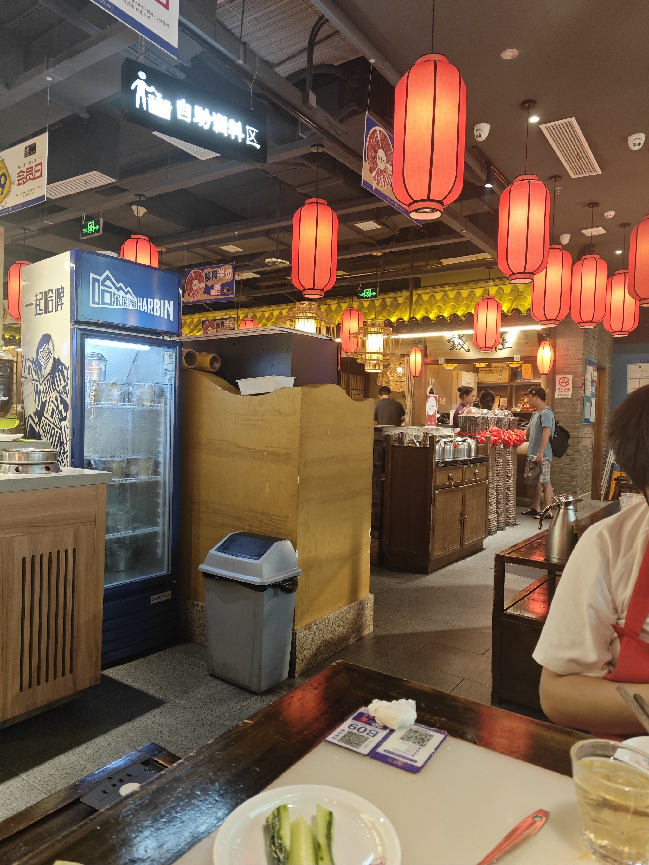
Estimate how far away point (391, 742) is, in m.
0.710
